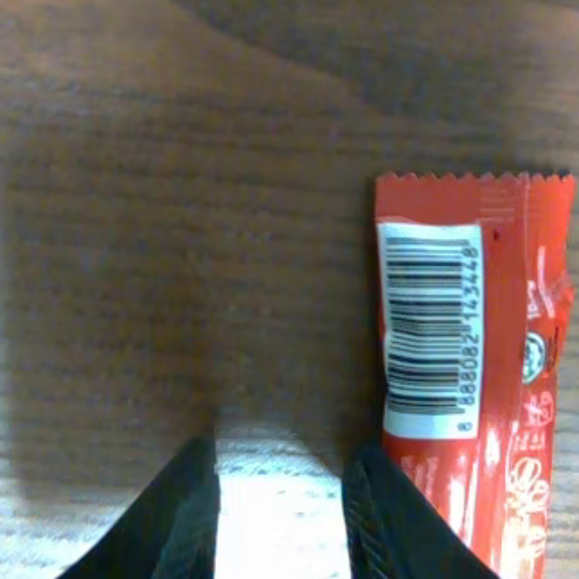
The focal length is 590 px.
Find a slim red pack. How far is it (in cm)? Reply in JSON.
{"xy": [473, 229], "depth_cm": 8.7}
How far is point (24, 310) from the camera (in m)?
0.088
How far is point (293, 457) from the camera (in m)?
0.098
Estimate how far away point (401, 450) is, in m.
0.091
